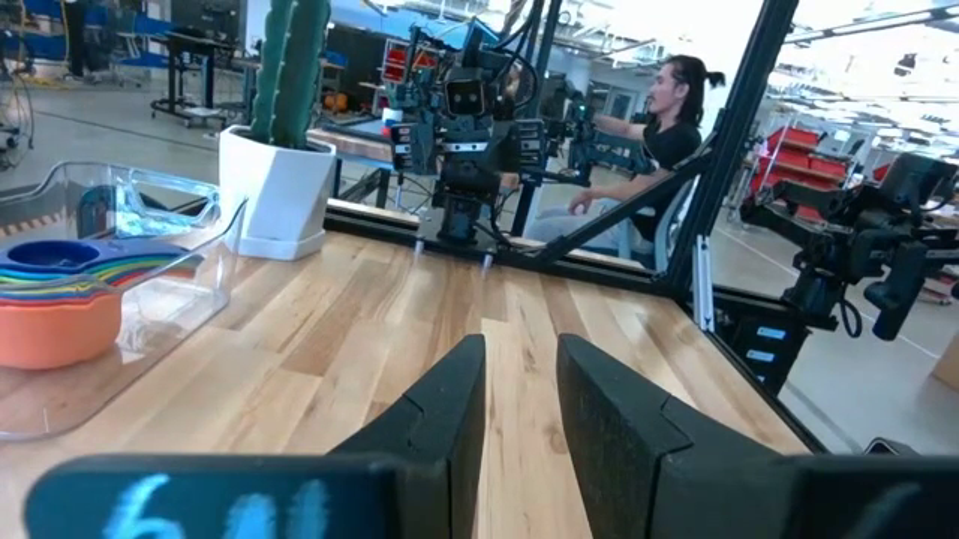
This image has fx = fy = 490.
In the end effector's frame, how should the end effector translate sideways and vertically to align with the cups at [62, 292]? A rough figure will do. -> Left by 29 cm, down by 6 cm
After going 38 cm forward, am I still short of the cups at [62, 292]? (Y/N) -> N
